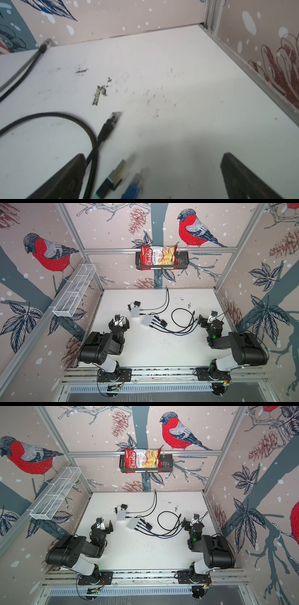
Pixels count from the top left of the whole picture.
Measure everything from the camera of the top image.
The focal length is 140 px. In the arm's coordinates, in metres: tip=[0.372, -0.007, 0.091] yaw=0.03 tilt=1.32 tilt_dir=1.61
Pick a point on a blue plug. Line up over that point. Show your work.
Blue plug: pixel (135, 185)
Going straight down, the gripper lands at: (156, 192)
Error right in the picture ≈ -0.023 m
Error up in the picture ≈ 0.006 m
Picture right, in the arm's axes = (cos(yaw), sin(yaw)) = (cos(0.03), sin(0.03)) = (1.000, 0.030)
Picture up, in the arm's axes = (-sin(yaw), cos(yaw)) = (-0.030, 1.000)
Move = error right × picture right + error up × picture up = -0.023 × (1.000, 0.030) + 0.006 × (-0.030, 1.000) = (-0.023, 0.005) m
Goal = tip + move = (0.372, -0.007) + (-0.023, 0.005) = (0.349, -0.002) m
Length of the move = √((-0.023)² + 0.005²) = 0.024 m
Lined up before the move (within 0.02 m)? 0.024 ≥ 0.02, so no
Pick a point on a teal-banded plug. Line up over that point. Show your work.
Teal-banded plug: pixel (114, 177)
Going straight down, the gripper lands at: (156, 192)
Error right in the picture ≈ -0.048 m
Error up in the picture ≈ 0.013 m
Picture right, in the arm's axes = (cos(yaw), sin(yaw)) = (cos(0.03), sin(0.03)) = (1.000, 0.030)
Picture up, in the arm's axes = (-sin(yaw), cos(yaw)) = (-0.030, 1.000)
Move = error right × picture right + error up × picture up = -0.048 × (1.000, 0.030) + 0.013 × (-0.030, 1.000) = (-0.048, 0.012) m
Goal = tip + move = (0.372, -0.007) + (-0.048, 0.012) = (0.324, 0.005) m
Length of the move = √((-0.048)² + 0.012²) = 0.049 m
Lined up before the move (within 0.02 m)? 0.049 ≥ 0.02, so no
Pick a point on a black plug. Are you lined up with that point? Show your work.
Black plug: pixel (110, 124)
Going straight down, the gripper lands at: (156, 192)
Error right in the picture ≈ -0.067 m
Error up in the picture ≈ 0.078 m
Picture right, in the arm's axes = (cos(yaw), sin(yaw)) = (cos(0.03), sin(0.03)) = (1.000, 0.030)
Picture up, in the arm's axes = (-sin(yaw), cos(yaw)) = (-0.030, 1.000)
Move = error right × picture right + error up × picture up = -0.067 × (1.000, 0.030) + 0.078 × (-0.030, 1.000) = (-0.069, 0.076) m
Goal = tip + move = (0.372, -0.007) + (-0.069, 0.076) = (0.303, 0.069) m
Length of the move = √((-0.069)² + 0.076²) = 0.103 m
Lined up (within 0.02 m)? 0.103 ≥ 0.02, so no
